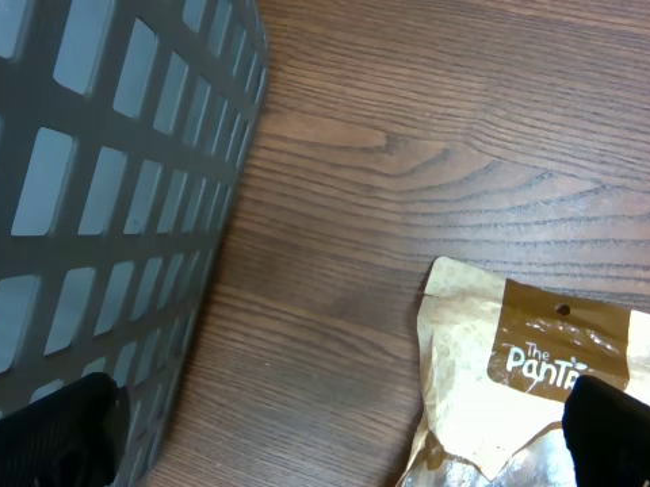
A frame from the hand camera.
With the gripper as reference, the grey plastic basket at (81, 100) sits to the left.
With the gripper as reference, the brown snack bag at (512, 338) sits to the right.
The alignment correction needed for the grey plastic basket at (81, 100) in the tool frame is 7.1cm to the left and 5.4cm up.
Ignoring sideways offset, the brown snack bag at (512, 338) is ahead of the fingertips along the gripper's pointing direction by 12.3cm.
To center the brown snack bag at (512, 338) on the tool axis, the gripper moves 10.0cm to the right and 8.0cm down.
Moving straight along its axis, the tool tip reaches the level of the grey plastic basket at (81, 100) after 5.9cm.
